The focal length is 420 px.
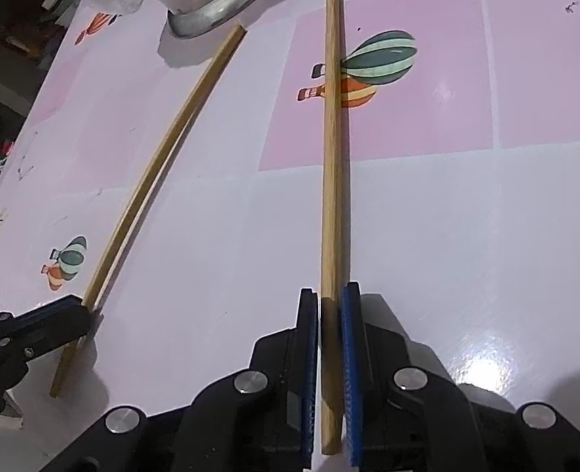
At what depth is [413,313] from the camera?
121 millimetres

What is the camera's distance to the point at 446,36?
0.147 meters

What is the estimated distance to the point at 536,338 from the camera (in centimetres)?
9.8

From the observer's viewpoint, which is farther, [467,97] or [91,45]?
[91,45]

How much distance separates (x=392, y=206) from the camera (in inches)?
5.38

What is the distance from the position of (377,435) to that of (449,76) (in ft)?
0.416

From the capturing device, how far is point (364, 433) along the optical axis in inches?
2.88

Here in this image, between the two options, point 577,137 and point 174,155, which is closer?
point 577,137

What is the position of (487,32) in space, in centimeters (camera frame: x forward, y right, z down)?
(13.6, 7.7, -8.0)

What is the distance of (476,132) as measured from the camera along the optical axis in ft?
0.419

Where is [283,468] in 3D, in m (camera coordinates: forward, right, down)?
(0.071, -0.002, 0.045)

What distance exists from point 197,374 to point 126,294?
6.7 centimetres

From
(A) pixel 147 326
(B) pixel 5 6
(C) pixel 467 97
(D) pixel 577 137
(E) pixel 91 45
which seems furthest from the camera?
(B) pixel 5 6

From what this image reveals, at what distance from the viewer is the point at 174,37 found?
27.8cm

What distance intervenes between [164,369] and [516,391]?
0.449 ft

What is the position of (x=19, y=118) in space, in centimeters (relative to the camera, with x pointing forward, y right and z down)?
(112.6, -90.6, -35.9)

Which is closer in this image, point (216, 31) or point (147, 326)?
point (147, 326)

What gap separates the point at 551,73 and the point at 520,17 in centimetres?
3.2

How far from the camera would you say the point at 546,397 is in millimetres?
91

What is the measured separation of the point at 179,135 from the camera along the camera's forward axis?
0.724ft

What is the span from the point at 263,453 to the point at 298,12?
212mm

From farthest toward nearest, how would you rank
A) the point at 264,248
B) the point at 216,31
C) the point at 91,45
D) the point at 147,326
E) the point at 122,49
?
the point at 91,45
the point at 122,49
the point at 216,31
the point at 147,326
the point at 264,248

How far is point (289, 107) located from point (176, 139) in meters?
0.074
